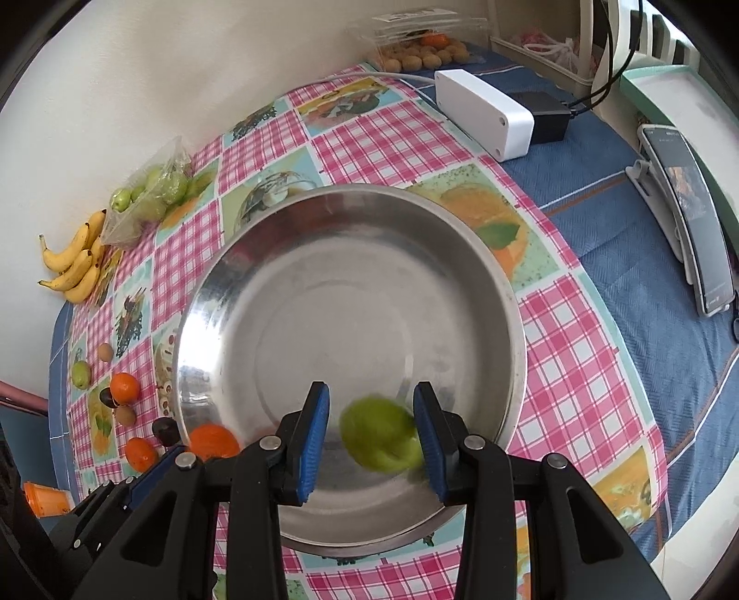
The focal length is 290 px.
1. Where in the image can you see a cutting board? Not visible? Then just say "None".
None
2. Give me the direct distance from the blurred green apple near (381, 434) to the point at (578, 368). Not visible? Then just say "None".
121 millimeters
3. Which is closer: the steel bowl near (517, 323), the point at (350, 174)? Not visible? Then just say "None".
The steel bowl near (517, 323)
